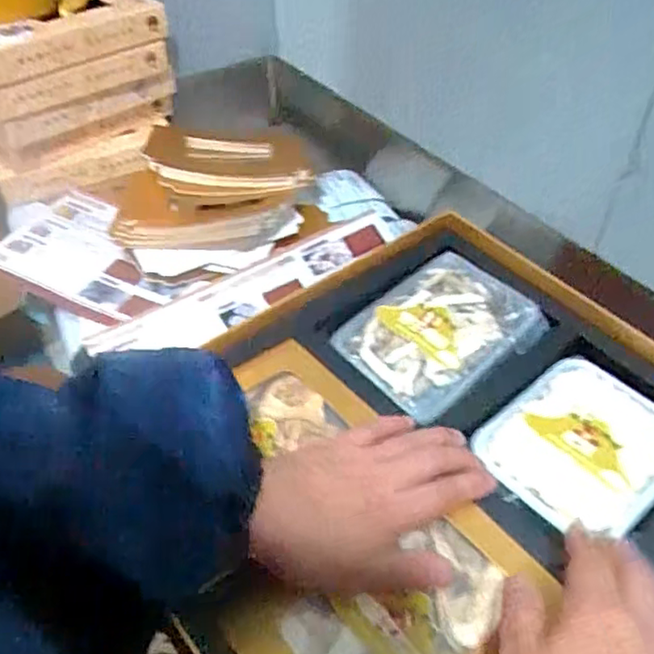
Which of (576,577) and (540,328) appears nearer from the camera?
(576,577)

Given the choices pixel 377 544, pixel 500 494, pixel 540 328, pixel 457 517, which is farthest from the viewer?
pixel 540 328

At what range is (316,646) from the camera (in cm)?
35.3

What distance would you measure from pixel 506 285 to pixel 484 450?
0.571 feet

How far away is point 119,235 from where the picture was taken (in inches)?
30.22

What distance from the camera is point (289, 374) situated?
0.488 metres

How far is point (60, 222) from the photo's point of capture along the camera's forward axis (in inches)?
32.20

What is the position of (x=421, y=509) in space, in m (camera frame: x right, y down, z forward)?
(0.060, 0.115, 0.394)

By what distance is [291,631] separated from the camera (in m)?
0.354

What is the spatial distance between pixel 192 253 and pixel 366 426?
0.404 meters

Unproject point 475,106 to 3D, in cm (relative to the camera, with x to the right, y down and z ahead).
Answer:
(29.9, -44.5, 125.8)

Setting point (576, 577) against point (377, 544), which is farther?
point (377, 544)

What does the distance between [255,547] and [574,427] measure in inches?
10.56

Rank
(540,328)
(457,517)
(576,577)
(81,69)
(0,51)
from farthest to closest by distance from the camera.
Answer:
1. (81,69)
2. (0,51)
3. (540,328)
4. (457,517)
5. (576,577)

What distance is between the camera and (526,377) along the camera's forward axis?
50.9 centimetres

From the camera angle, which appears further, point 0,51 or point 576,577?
point 0,51

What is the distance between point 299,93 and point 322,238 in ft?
1.011

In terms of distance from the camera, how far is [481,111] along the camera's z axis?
1.234 meters

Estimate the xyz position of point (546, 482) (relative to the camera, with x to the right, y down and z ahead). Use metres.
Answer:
(0.156, 0.111, 0.445)

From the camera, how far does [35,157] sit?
0.823m

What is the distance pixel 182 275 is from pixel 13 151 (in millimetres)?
295

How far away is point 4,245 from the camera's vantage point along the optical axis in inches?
30.47

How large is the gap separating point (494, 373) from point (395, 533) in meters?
0.186
